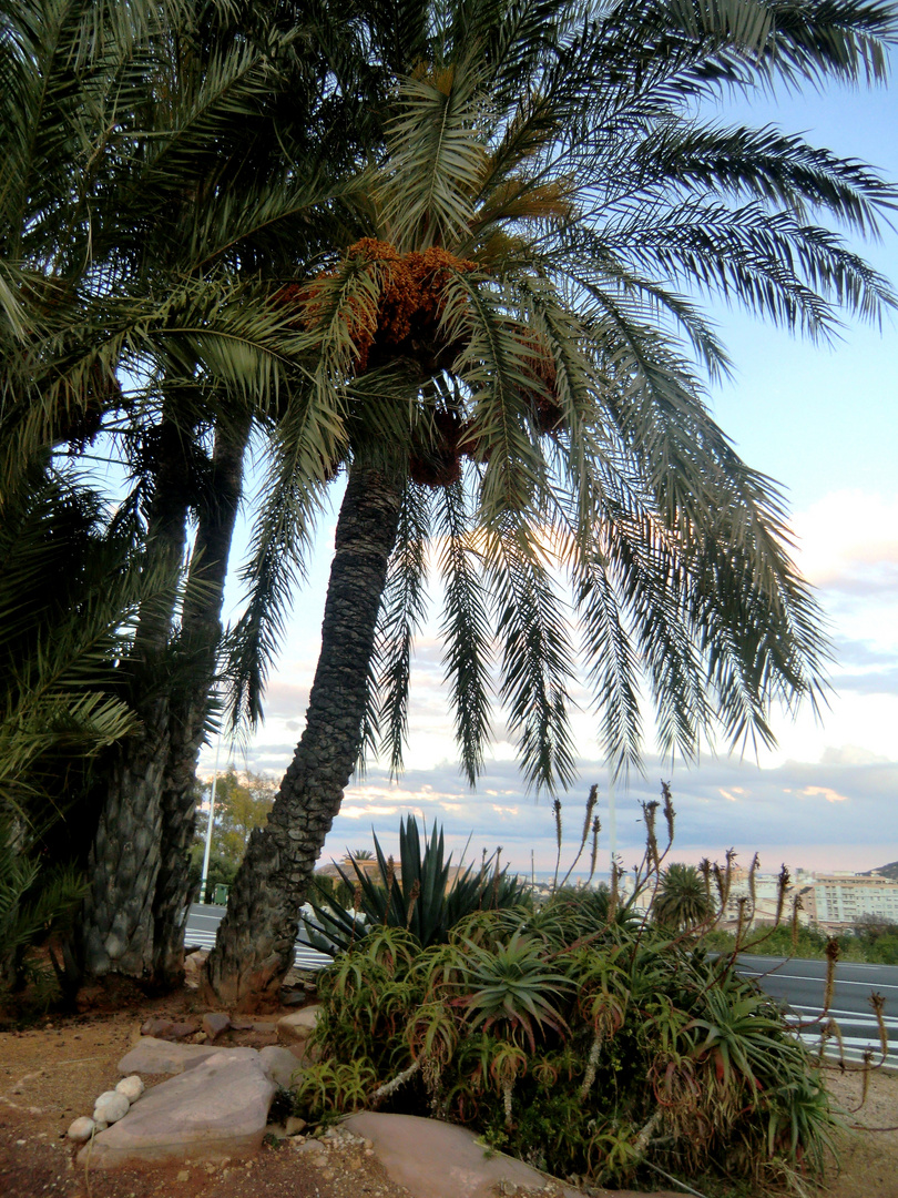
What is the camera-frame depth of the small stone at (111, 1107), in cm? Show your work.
Edge pixels: (94, 1107), (129, 1107)
Actual size across the line of sight ≈ 15.8 cm
Apparent size = 129 - 94 = 35 px
Focal length ≈ 830 px
Distance = focal length × actual size / apparent size = 830 × 15.8 / 35 = 374.7 cm
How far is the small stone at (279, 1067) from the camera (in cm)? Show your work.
Edge pixels: (279, 1046), (279, 1086)
Actual size across the line of sight ≈ 20.0 cm
Apparent size = 1086 - 1046 = 40 px
Distance = focal length × actual size / apparent size = 830 × 20.0 / 40 = 415.0 cm
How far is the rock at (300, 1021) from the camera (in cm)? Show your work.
Edge pixels: (277, 1026), (319, 1008)
Actual size across the line of sight ≈ 27.4 cm
Apparent size = √((319 - 277)² + (1026 - 1008)²) = 46 px
Distance = focal length × actual size / apparent size = 830 × 27.4 / 46 = 494.4 cm
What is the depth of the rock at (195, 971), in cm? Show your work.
Edge pixels: (201, 949), (190, 988)
Actual size across the line of sight ≈ 36.3 cm
Apparent size = √((201 - 190)² + (988 - 949)²) = 41 px
Distance = focal length × actual size / apparent size = 830 × 36.3 / 41 = 734.9 cm
